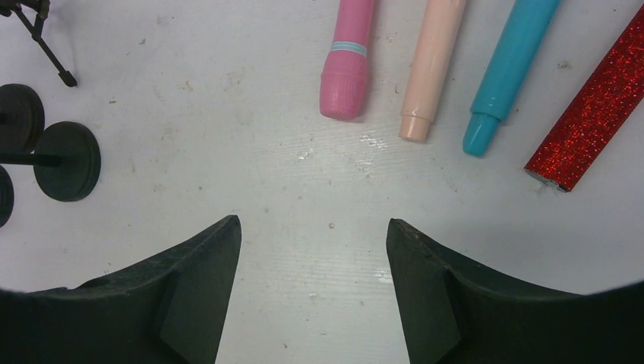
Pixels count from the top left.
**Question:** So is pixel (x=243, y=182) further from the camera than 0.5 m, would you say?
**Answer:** No

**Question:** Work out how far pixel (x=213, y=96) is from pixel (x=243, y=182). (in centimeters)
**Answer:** ~11.2 cm

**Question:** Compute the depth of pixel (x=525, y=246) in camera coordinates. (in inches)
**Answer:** ~11.8 in

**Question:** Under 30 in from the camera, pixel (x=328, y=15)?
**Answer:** Yes

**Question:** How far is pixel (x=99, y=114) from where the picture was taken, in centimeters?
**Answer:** ~45.7 cm

